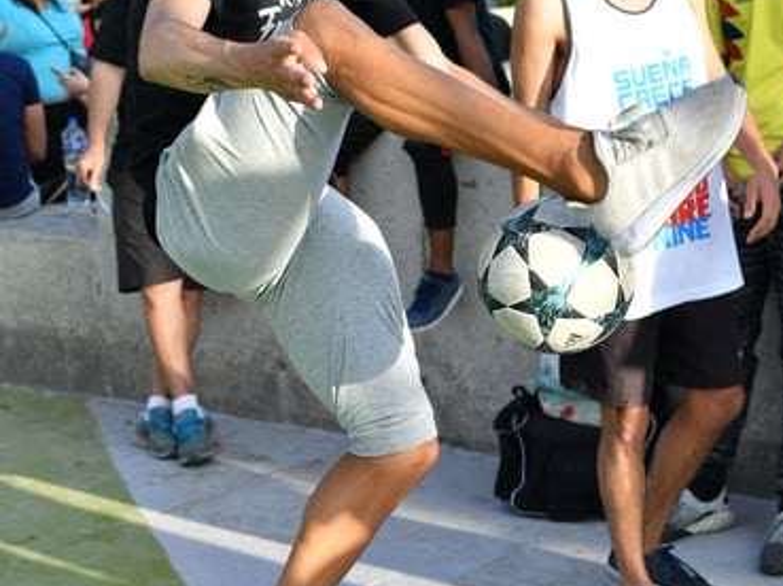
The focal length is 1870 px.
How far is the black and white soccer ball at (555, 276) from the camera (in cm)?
356.8
